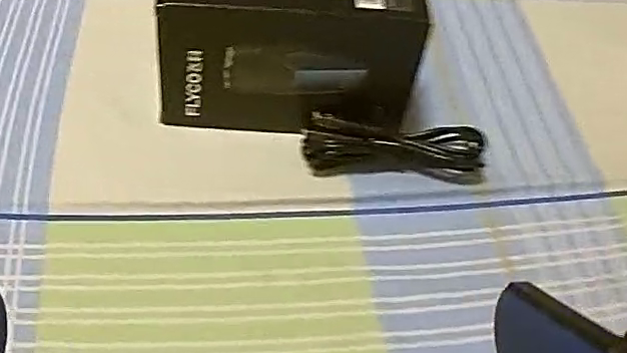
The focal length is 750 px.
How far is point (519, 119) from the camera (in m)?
0.41
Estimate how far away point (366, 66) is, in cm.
35.4
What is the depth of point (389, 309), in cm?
31.8
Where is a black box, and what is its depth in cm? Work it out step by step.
Location: (288, 39)
Edges: (156, 38), (423, 55)
Span in the image = sqrt((423 - 156)**2 + (55 - 38)**2) = 268 px
Real span ~ 12.6 cm
Depth = focal length * real span / span in the image = 750 * 12.6 / 268 = 35.3 cm
